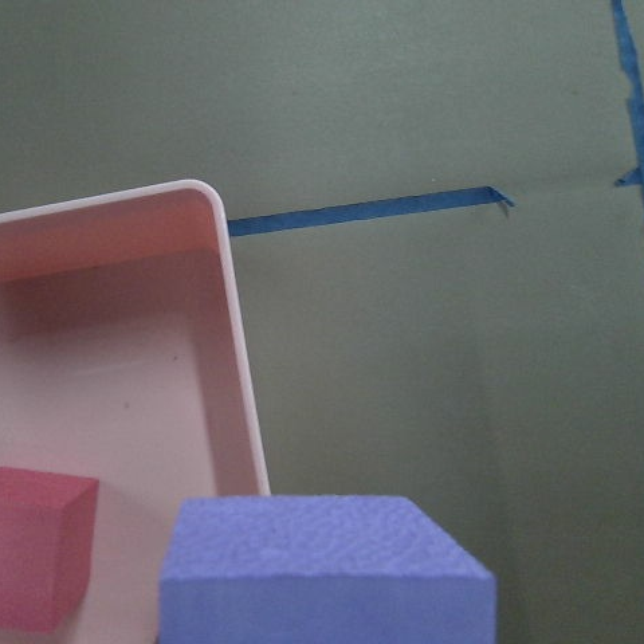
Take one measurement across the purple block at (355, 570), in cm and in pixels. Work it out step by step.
Real span ~ 5.0 cm
Edge pixels: (163, 570), (486, 570)
Apparent span = 486 - 163 = 323 px
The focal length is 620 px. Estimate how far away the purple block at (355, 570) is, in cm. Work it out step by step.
Distance from the camera = focal length * real span / apparent span = 620 * 5.0 / 323 = 9.6 cm
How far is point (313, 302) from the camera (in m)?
0.37
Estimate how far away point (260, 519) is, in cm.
11.4
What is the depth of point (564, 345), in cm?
35.7
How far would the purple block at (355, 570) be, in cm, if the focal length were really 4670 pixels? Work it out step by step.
Distance from the camera = focal length * real span / apparent span = 4670 * 5.0 / 323 = 72.3 cm
